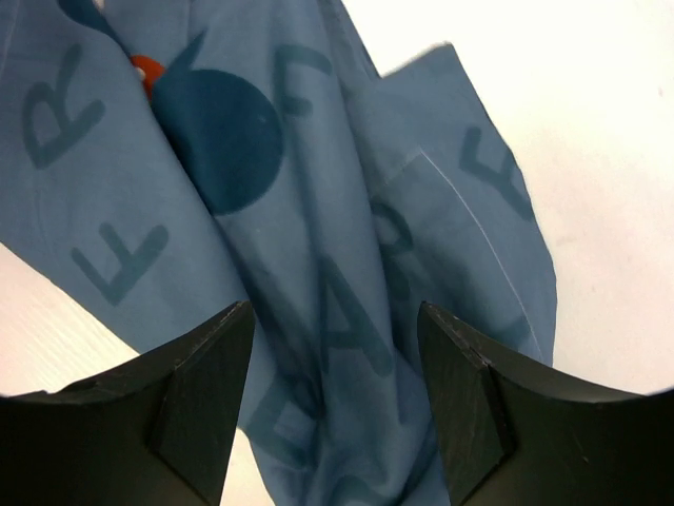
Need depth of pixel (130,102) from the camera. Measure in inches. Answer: Along the camera's viewing axis, pixel (130,102) is 8.3 in out.
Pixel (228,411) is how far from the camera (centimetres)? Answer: The z-distance from the camera to pixel (228,411) is 11.6 cm.
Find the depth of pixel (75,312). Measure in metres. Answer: The range from the camera to pixel (75,312) is 0.258 m.
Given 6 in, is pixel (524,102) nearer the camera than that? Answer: No
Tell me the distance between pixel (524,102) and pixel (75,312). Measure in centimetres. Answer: The distance from pixel (524,102) to pixel (75,312) is 29.2 cm.
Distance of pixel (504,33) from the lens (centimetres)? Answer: Looking through the camera, pixel (504,33) is about 22.2 cm away.
